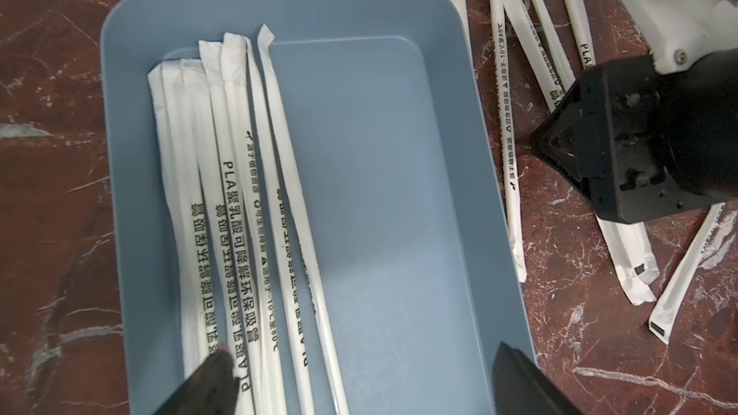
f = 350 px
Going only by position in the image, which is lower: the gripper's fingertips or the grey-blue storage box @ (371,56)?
The gripper's fingertips.
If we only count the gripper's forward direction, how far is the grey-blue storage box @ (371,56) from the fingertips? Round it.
0.17 metres.
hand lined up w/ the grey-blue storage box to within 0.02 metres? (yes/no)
No.
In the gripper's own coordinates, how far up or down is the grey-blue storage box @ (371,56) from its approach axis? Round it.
0.05 metres up.
